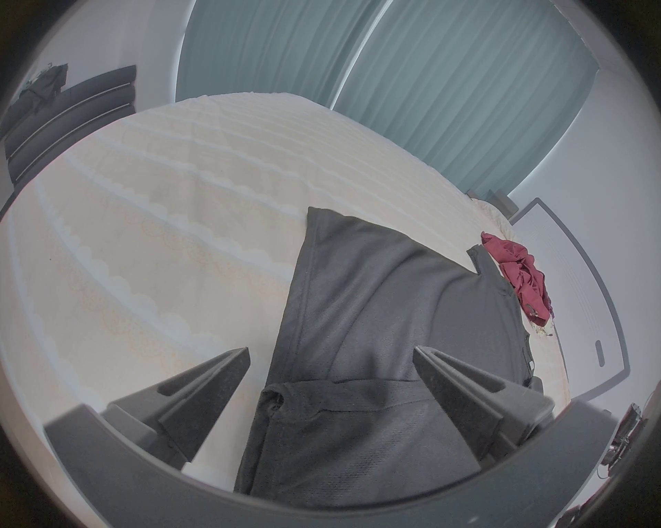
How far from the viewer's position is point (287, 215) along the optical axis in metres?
0.193

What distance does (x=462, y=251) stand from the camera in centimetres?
36.8

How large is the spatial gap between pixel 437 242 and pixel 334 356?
1.019 ft

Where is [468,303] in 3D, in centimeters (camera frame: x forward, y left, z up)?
(24.3, -22.6, -6.5)

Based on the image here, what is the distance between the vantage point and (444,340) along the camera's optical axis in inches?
6.90

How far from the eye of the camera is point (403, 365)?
136 mm

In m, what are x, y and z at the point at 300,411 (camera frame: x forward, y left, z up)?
(0.090, 0.018, -0.091)

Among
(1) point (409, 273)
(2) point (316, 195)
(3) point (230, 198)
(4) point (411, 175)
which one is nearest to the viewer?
(3) point (230, 198)

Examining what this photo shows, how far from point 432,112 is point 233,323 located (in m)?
1.687

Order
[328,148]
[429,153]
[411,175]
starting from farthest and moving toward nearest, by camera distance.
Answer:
[429,153], [411,175], [328,148]

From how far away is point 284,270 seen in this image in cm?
15.2

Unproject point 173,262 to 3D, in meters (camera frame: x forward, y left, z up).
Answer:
(0.113, 0.121, 0.001)

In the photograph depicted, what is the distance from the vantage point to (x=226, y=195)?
0.173 metres

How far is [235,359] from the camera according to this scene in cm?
7.8

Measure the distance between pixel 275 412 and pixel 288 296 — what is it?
0.083m

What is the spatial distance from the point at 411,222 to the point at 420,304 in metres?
0.188

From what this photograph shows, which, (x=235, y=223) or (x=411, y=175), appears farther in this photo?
(x=411, y=175)

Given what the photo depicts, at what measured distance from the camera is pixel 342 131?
0.573 metres

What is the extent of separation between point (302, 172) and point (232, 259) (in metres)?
0.196

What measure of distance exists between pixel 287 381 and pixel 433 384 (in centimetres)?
8.4

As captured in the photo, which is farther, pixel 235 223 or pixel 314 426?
pixel 235 223

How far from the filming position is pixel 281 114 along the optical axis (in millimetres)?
453

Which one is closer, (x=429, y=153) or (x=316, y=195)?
(x=316, y=195)
